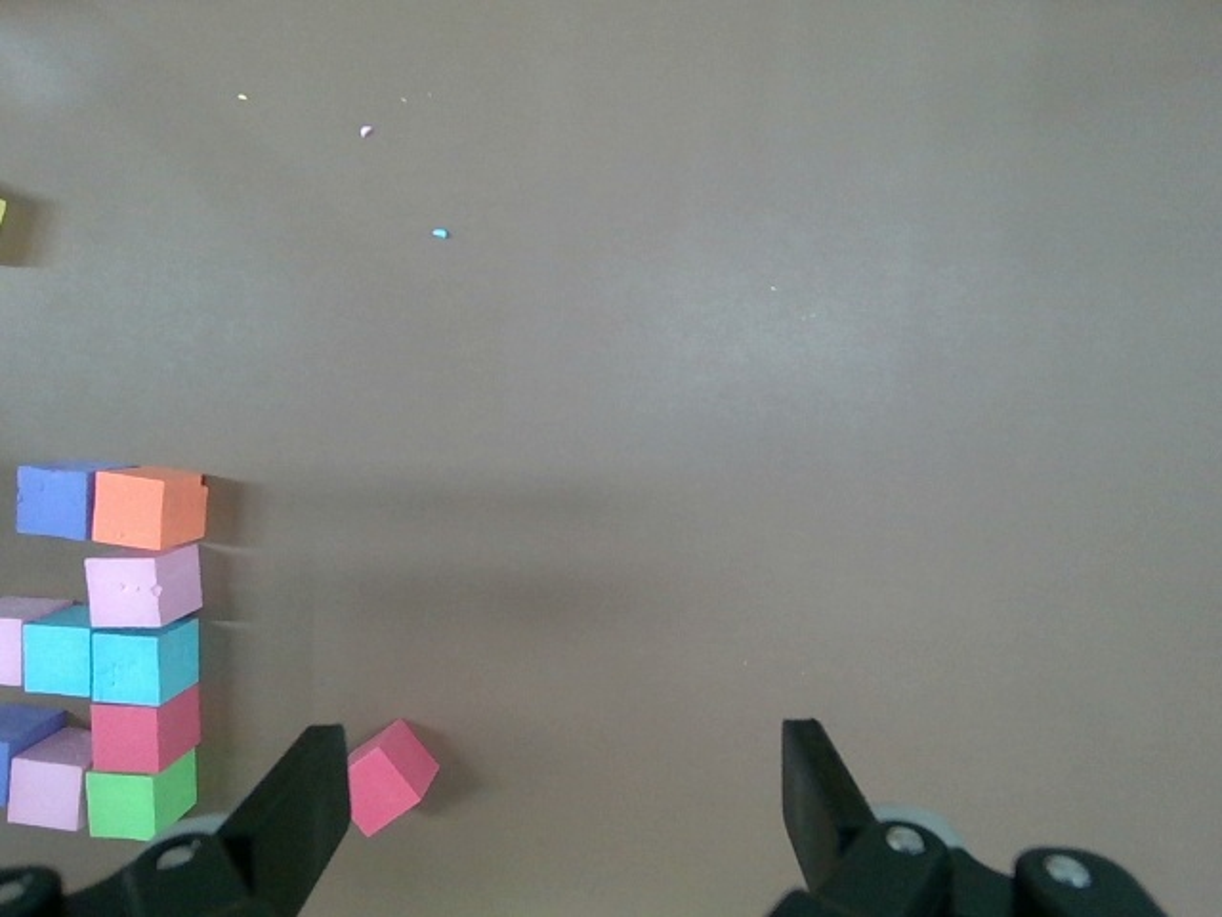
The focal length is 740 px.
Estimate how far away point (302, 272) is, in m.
0.643
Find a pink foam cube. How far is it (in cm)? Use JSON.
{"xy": [138, 587], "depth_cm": 61.4}
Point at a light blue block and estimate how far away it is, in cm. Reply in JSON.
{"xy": [146, 667], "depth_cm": 62.2}
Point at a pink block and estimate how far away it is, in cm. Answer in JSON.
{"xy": [392, 768], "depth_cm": 61.9}
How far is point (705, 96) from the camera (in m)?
0.608
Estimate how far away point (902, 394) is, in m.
0.623
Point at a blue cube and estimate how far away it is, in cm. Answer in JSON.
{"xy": [58, 644], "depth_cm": 62.6}
